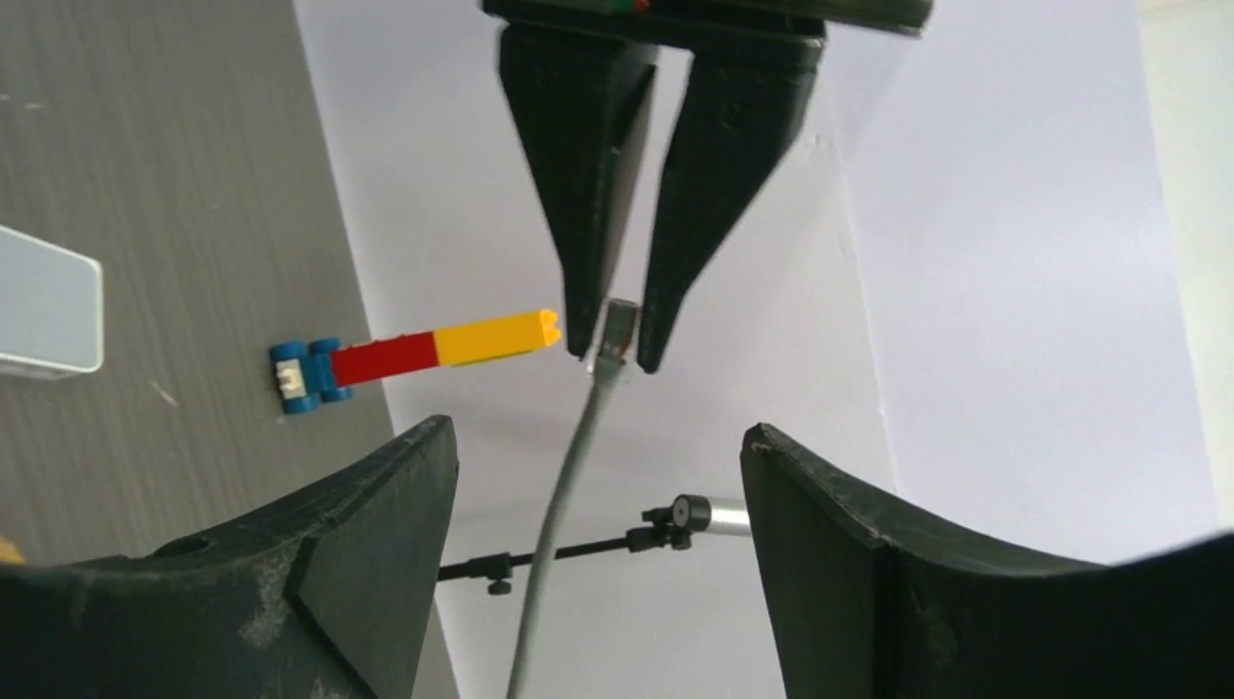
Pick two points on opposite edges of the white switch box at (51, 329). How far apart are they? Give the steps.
Real span ≈ 7.2 cm
Edges: (51, 245), (51, 377)
Span in the image = 377 − 245 = 132 px
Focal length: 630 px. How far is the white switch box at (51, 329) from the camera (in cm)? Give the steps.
Distance from the camera = focal length × real span ÷ span in the image = 630 × 7.2 ÷ 132 = 34.4 cm
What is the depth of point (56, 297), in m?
0.335
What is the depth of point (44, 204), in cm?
36.5
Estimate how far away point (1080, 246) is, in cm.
71.8
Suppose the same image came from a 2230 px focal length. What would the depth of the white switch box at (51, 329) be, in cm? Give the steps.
Distance from the camera = focal length × real span ÷ span in the image = 2230 × 7.2 ÷ 132 = 121.6 cm
